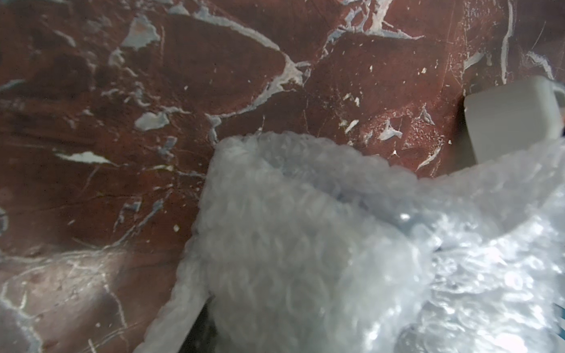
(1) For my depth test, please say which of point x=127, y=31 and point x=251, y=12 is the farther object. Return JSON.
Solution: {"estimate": "point x=251, y=12"}
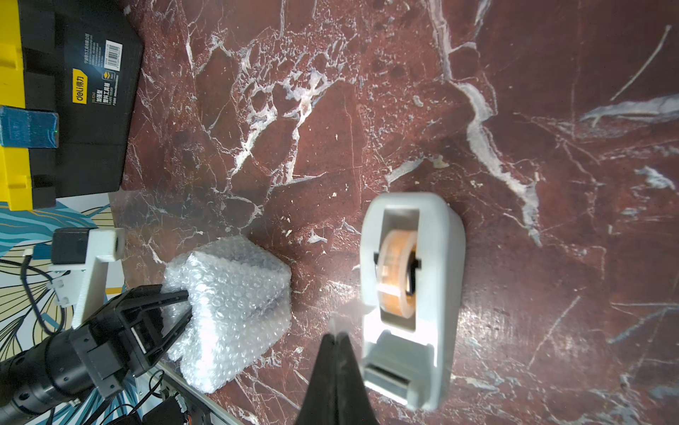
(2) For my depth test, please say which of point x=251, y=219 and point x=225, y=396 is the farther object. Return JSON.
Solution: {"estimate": "point x=225, y=396"}
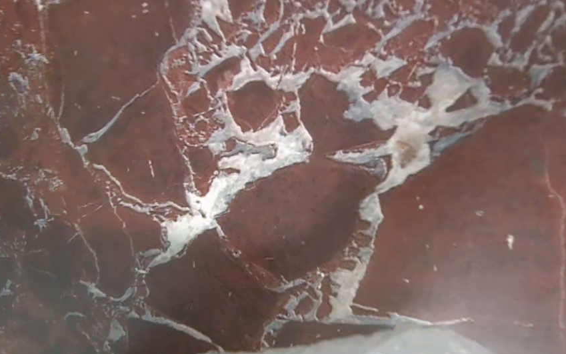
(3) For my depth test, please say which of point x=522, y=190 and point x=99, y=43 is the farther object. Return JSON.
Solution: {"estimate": "point x=99, y=43"}
